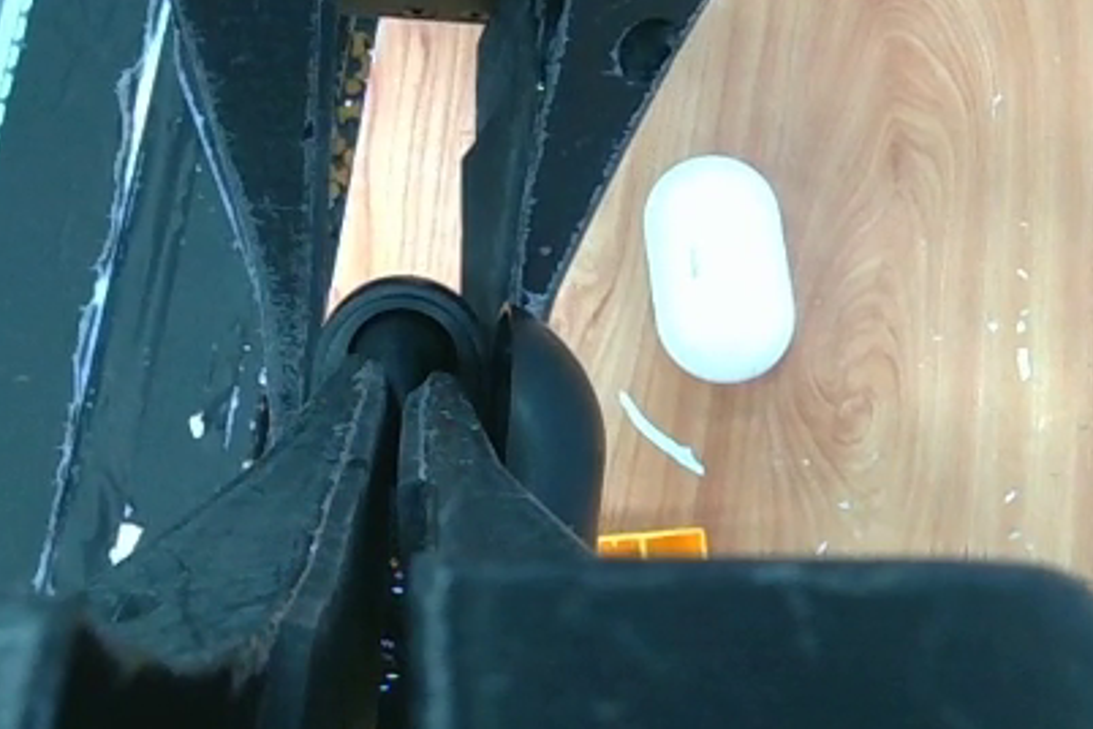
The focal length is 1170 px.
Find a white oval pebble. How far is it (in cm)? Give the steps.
Location: (708, 218)
Endpoints: (702, 160), (735, 383)
Span in the image = √((735 − 702)² + (383 − 160)²) = 225 px
Actual span ≈ 6.6 cm
Distance from the camera = focal length × actual span ÷ span in the image = 1170 × 6.6 ÷ 225 = 34.3 cm
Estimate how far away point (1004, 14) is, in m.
0.358
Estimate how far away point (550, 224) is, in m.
0.154
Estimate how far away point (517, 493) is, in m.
0.102
